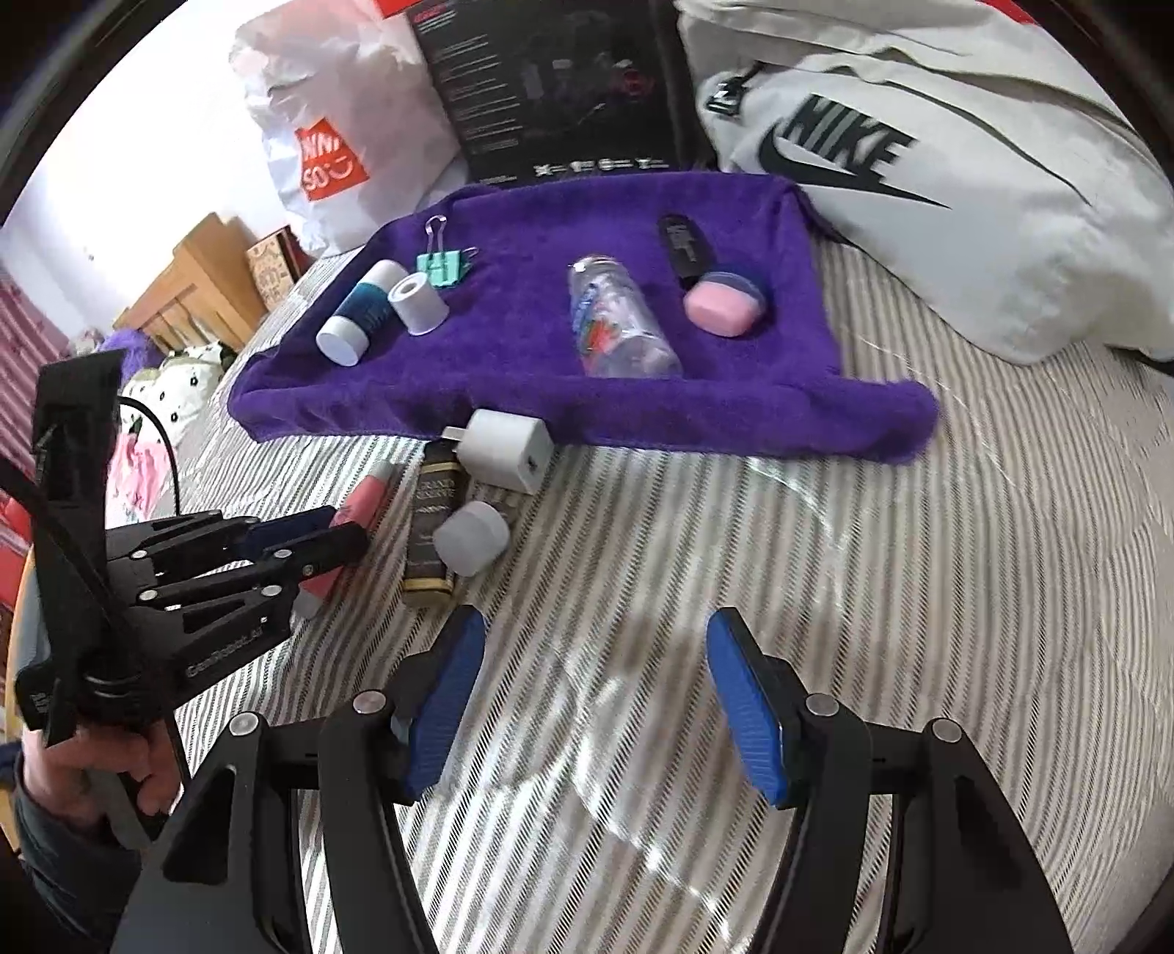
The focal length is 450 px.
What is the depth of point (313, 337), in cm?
26.4
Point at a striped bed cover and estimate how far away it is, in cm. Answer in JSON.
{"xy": [605, 763], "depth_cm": 13.1}
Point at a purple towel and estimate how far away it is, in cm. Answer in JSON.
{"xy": [768, 392], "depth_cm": 14.2}
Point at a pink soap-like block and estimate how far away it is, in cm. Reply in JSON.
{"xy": [719, 310], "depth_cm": 19.2}
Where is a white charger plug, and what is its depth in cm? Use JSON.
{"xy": [503, 448], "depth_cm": 17.1}
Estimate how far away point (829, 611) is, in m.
0.140
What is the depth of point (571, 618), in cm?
15.9
